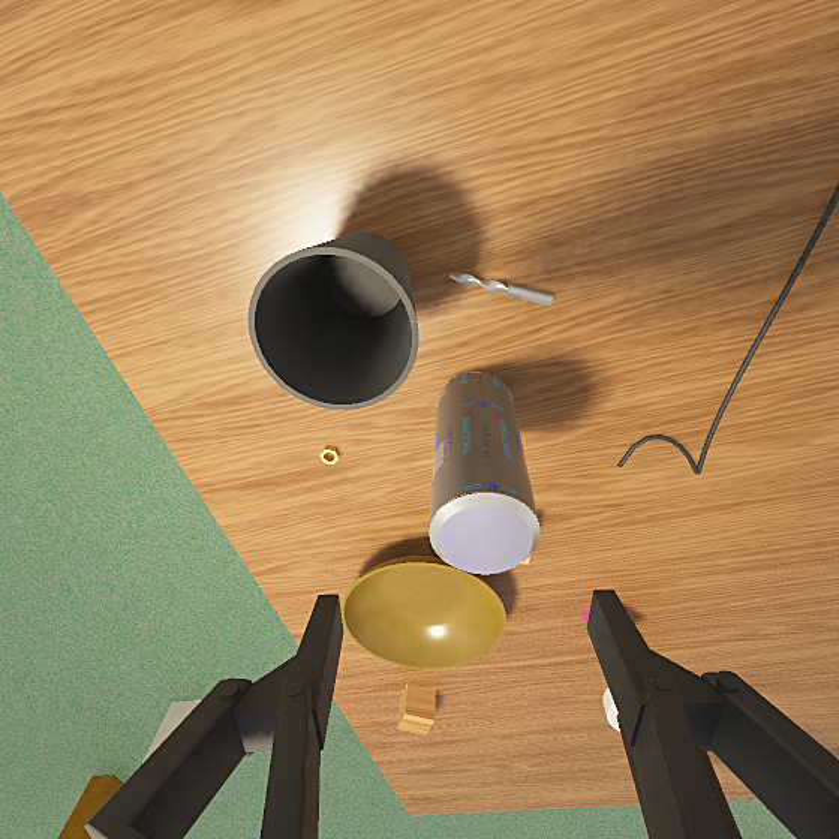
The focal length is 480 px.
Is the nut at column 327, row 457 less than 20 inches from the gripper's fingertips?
yes
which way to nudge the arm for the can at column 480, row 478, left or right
From what I can see, right.
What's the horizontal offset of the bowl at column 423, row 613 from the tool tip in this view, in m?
0.010 metres to the left, approximately.
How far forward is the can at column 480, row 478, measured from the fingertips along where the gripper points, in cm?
9.0 centimetres ahead.
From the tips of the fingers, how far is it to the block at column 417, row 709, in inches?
Looks like 17.5 inches.
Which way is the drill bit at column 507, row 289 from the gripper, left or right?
Right.
